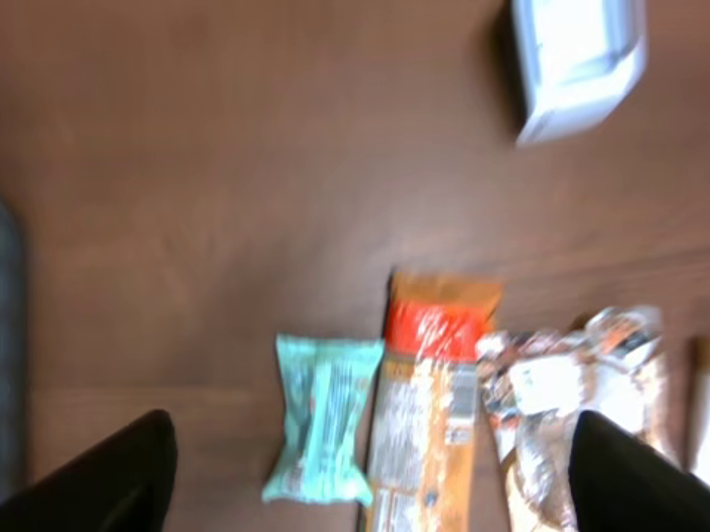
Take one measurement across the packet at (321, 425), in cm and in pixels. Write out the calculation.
Real size ~ 12.4 cm
Endpoints: (316, 503), (328, 340)
Size in pixels = sqrt((328 - 316)**2 + (503 - 340)**2) = 163 px
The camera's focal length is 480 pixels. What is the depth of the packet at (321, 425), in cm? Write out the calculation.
Depth = focal length * real size / size in pixels = 480 * 12.4 / 163 = 36.5 cm
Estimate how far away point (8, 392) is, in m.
0.342
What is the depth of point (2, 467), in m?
0.333
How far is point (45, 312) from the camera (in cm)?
39.2
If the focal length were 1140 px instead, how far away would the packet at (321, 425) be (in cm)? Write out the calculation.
Depth = focal length * real size / size in pixels = 1140 * 12.4 / 163 = 86.7 cm
